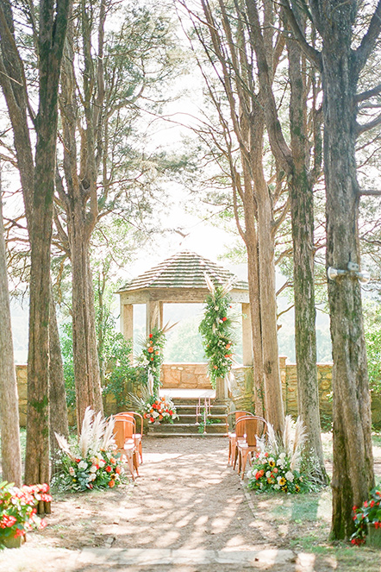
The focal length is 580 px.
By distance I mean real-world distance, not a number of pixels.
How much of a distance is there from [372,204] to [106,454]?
6.84 meters

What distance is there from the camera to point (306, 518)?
567 centimetres

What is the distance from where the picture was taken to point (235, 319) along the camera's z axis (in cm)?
1290

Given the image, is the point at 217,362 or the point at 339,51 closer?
the point at 339,51

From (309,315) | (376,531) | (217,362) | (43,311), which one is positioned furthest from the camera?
(217,362)

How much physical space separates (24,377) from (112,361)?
215 centimetres

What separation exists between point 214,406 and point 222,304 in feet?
8.09

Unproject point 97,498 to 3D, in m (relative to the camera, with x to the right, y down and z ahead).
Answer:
(-1.06, 2.43, 6.73)

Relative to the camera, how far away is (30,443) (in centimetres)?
565

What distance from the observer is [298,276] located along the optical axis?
721 centimetres

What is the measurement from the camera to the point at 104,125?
10040 mm

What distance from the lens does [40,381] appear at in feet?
18.6

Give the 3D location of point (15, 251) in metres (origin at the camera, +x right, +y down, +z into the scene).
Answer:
(-3.48, -0.68, 11.62)

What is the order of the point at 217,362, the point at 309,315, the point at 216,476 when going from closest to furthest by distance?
the point at 309,315 → the point at 216,476 → the point at 217,362

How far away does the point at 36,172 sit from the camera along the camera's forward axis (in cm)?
587

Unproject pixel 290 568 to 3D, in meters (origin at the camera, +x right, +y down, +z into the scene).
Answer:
(0.66, 1.84, 3.83)

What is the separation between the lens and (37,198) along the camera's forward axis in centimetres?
585

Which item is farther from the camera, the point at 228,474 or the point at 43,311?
the point at 228,474

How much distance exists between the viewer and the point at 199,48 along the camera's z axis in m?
10.4

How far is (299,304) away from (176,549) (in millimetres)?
3321

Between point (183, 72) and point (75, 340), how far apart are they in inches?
206

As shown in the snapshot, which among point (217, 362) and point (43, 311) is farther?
point (217, 362)

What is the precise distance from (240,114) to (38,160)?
5224 mm
